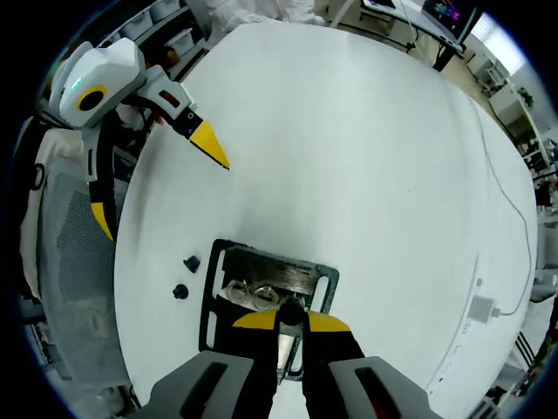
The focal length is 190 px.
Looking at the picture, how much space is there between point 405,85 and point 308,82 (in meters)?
0.191

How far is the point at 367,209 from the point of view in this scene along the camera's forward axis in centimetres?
19.3

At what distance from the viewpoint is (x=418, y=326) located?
17.5 cm

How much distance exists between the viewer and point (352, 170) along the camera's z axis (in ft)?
0.649

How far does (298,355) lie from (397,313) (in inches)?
5.09

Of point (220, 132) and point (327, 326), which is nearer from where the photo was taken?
point (327, 326)

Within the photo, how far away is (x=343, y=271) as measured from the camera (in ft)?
0.611

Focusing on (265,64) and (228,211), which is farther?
(265,64)

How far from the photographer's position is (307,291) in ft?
0.464

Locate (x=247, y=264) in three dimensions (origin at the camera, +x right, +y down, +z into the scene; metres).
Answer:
(-0.033, 0.034, 0.146)

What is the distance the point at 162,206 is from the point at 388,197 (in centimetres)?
27.9

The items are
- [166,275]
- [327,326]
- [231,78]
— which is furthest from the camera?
[231,78]

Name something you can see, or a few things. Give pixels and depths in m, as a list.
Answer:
- vials (258,294): 0.137 m
- dark rubber stopper (291,312): 0.116 m

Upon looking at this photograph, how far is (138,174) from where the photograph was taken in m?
0.204

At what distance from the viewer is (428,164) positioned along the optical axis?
198 mm

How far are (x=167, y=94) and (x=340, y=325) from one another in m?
0.207

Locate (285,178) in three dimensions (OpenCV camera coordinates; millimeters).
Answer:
(-2, -47, 198)

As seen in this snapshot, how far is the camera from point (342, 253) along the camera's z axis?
18.8cm
